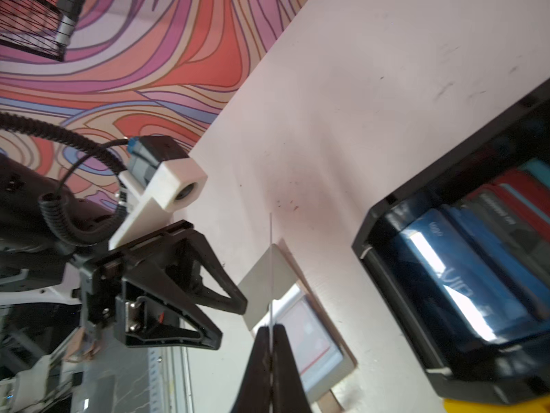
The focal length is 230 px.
- How far is the spot at <169, 42> from me, looking through this camera? Reply in plain English.
- I'd estimate 17.7 inches.
- How far is the spot at <386, 163> from me, looking through this camera? Reply in plain English.
- I'd estimate 10.2 inches.
- How far is the spot at <127, 203> from me, looking through this camera? Reply in plain English.
- I'd estimate 7.2 inches.
- How far is the spot at <96, 112> from me, looking through this camera? Reply in plain English.
- I'd estimate 19.7 inches.
- How far is the spot at <468, 100> from me, looking through this camera? Reply in plain English.
- I'd estimate 8.9 inches.
- How far is the spot at <454, 88> from me, looking through this camera? Reply in plain English.
- I'd estimate 9.2 inches.
- What distance separates the spot at <169, 42> from the spot at <454, 88>? Reply in plain English.
- Around 18.9 inches, point to point.
